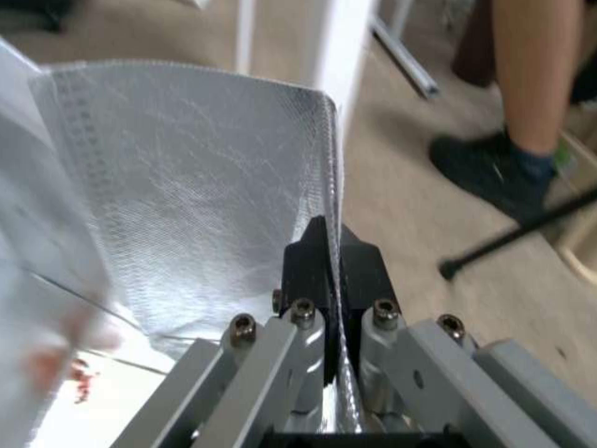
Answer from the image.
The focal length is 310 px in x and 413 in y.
Input: Camera distance of the point at (490, 68) in millimetres? Tell me briefly.
Output: 1177 mm.
Input: In this picture, how far from the camera is the point at (421, 98) in millimetres? Tell me briefly.
Output: Looks like 1007 mm.
Input: How far is the point at (133, 42) from where the picture was taken in millimetres? Tell me briefly.
Output: Roughly 816 mm from the viewpoint.
Input: depth check: the point at (340, 78) vs the point at (432, 168), which is farther
Tell me briefly.
Output: The point at (432, 168) is the more distant one.
Input: Tell me how far it is between the point at (133, 42) and the point at (379, 51). In millimetres, please. Tell me briefly.
Output: About 848 mm.
Input: Figure out whether the point at (379, 51) or the point at (551, 153) is nearer the camera. Tell me briefly.
Output: That would be the point at (551, 153).
